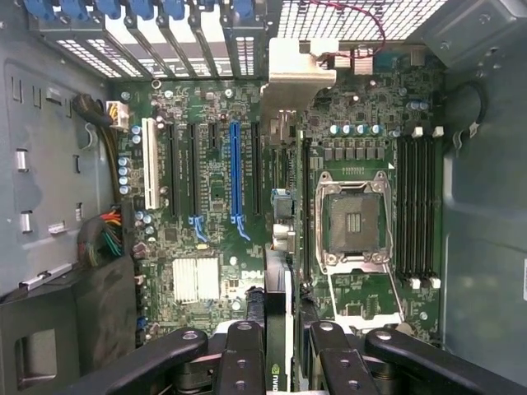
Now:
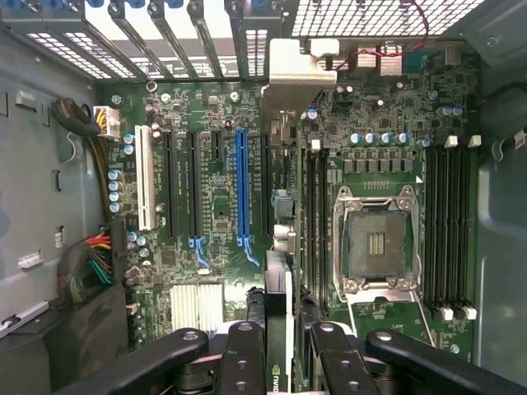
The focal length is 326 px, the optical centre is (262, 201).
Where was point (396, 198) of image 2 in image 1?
[370, 182]
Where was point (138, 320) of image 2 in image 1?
[144, 290]
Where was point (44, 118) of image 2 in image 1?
[67, 110]
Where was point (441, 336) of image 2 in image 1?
[412, 305]
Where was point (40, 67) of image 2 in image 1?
[65, 68]
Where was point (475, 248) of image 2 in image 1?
[441, 226]
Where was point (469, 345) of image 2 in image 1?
[436, 312]
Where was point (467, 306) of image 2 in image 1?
[432, 276]
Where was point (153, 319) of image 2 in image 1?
[157, 289]
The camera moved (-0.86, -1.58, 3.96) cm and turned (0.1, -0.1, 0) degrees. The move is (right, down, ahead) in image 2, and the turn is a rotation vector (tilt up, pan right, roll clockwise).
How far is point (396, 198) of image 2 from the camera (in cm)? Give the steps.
Match in image 1: (370, 182)
Lens distortion: small
With the camera's turn undone = (370, 182) rotated by (-0.1, 0.1, 0) degrees = (371, 183)
Disparity in x = 371 - 396 = -25 px
Pixels from centre = 371 - 262 = 109 px
Depth = (focal length * move right - pixels from centre * move ahead) / disparity = (326 * (-0.86) - 109 * 3.96) / (-25) = (-280.36 - 431.64) / (-25) = -712 / (-25) = 28.5 cm
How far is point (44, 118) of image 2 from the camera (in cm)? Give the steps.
Match in image 1: (67, 110)
Lens distortion: small
With the camera's turn undone = (67, 110) rotated by (-0.1, 0.1, 0) degrees = (68, 111)
Disparity in x = 68 - 44 = 24 px
Pixels from centre = 68 - 262 = -194 px
Depth = (focal length * move right - pixels from centre * move ahead) / disparity = (326 * (-0.86) - (-194) * 3.96) / 24 = (-280.36 - (-768.24)) / 24 = 487.88 / 24 = 20.3 cm
